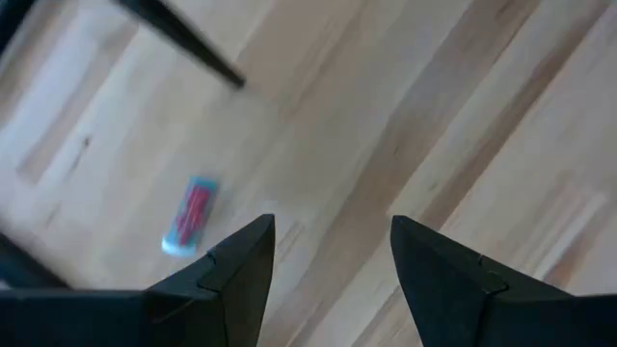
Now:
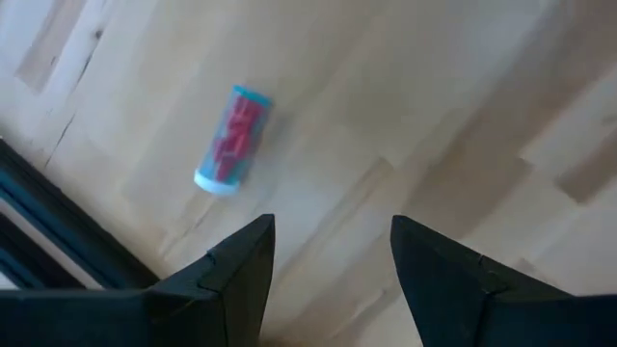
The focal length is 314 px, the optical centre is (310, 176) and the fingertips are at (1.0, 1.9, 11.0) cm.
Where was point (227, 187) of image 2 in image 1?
[186, 249]
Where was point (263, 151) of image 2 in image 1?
[213, 219]
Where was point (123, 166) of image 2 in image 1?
[102, 239]
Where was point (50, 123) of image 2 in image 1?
[40, 211]
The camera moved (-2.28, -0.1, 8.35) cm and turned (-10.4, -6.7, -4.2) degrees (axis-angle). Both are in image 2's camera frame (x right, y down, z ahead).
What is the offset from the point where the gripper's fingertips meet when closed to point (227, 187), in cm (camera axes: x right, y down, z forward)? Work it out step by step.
Same point in image 1: (186, 249)
Lens distortion: small
Without the rotation = (186, 249) rotated by (10.4, 6.7, 4.2) degrees = (226, 182)
Parallax in y = 182 - 187 = -5 px, too small to triangulate
Depth by eye ≈ 19.9 cm
Right of the camera = (x - centre x) · depth / focal length = (227 - 310) · 19.9 / 314 = -5.3 cm
Down from the camera = (y - centre y) · depth / focal length = (187 - 176) · 19.9 / 314 = 0.7 cm
Offset = (right, down, depth) - fingertips = (-5.3, 0.7, 19.9) - (1.0, 1.9, 11.0) = (-6.3, -1.2, 8.9) cm
Would closing now pinch that exact spot? no
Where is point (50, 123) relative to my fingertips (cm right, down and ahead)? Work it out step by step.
Same point in image 1: (40, 211)
Lens distortion: small
Without the rotation = (40, 211) rotated by (10.4, 6.7, 4.2) degrees = (98, 136)
Parallax in x = 98 - 50 = 48 px
Pixels from centre = 98 - 310 = -212 px
Depth = (focal length · move right - pixels from centre · move ahead) / parallax = (314 · (-2.28) - (-212) · 8.35) / 48 = (-715.92 - (-1770.2)) / 48 = 1054.28 / 48 = 22.0 cm
Right of the camera ≈ -18.5 cm
Down from the camera ≈ -3.7 cm
Offset = (right, down, depth) - fingertips = (-18.5, -3.7, 22.0) - (1.0, 1.9, 11.0) = (-19.5, -5.6, 11.0) cm
Would closing now pinch that exact spot? no
